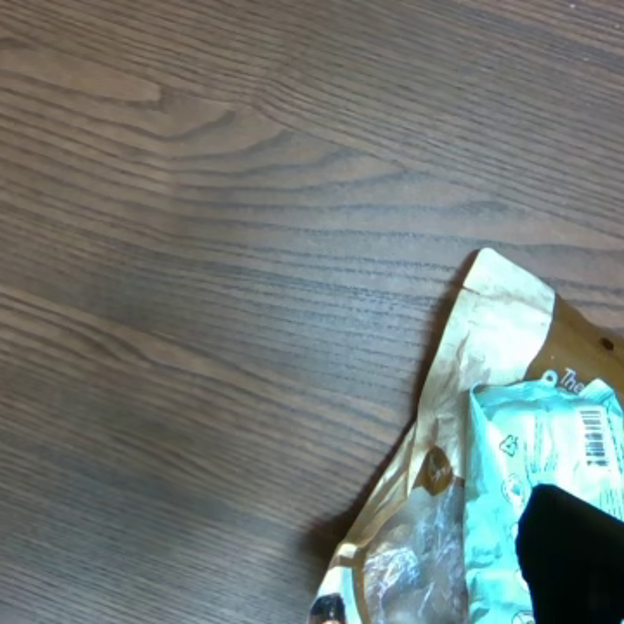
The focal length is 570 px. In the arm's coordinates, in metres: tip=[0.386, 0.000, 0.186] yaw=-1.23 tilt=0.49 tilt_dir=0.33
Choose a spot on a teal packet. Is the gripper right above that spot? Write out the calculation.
Teal packet: pixel (545, 432)
Going straight down, the gripper lands at: (235, 391)
Gap right in the image ≈ 0.132 m
Gap up in the image ≈ -0.012 m
Image right, in the arm's axes = (cos(yaw), sin(yaw)) = (cos(-1.23), sin(-1.23)) = (0.334, -0.942)
Image up, in the arm's axes = (-sin(yaw), cos(yaw)) = (0.942, 0.334)
Move = gap right × image right + gap up × image up = 0.132 × (0.334, -0.942) + (-0.012) × (0.942, 0.334) = (0.033, -0.128) m
Target = tip + move = (0.386, 0.000) + (0.033, -0.128) = (0.419, -0.128) m
Distance to move = √(0.033² + (-0.128)²) = 0.132 m
Lined up (within 0.02 m)? 0.132 ≥ 0.02, so no
